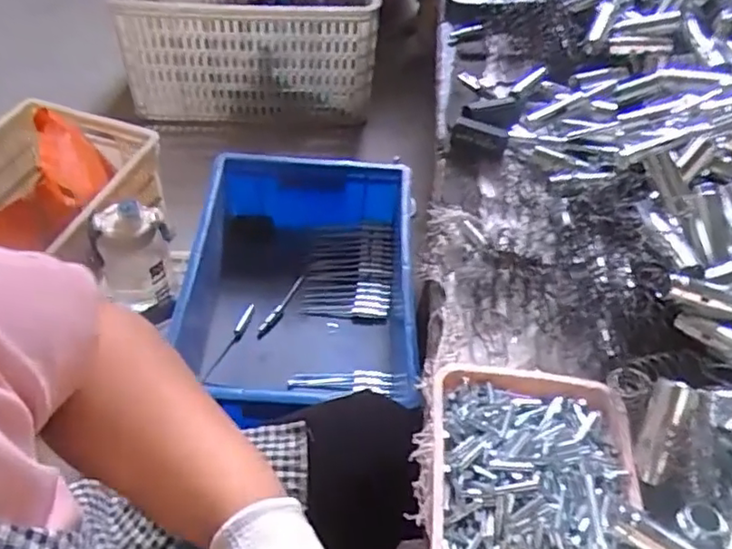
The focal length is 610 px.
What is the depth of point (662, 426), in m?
0.408
